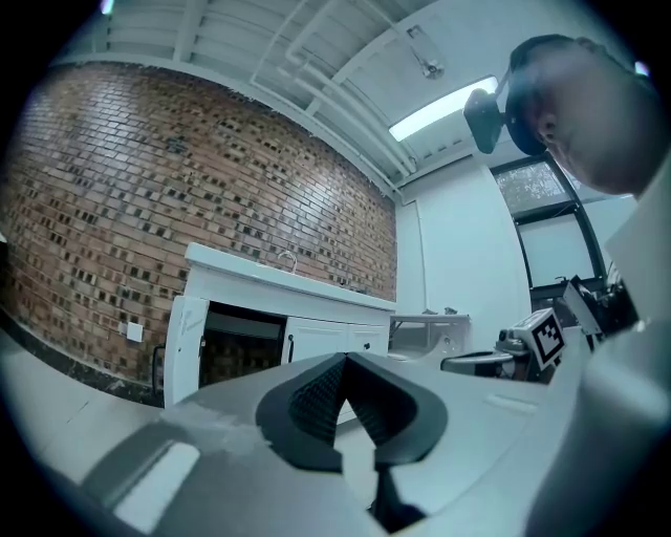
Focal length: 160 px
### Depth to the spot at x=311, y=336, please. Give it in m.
0.595 m

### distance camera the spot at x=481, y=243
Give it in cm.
117.3 cm

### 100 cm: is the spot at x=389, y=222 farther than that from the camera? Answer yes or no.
yes

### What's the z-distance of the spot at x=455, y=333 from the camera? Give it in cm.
92.9 cm

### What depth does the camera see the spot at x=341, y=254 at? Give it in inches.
52.5 in

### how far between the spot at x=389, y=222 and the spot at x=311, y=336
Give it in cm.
171.3 cm

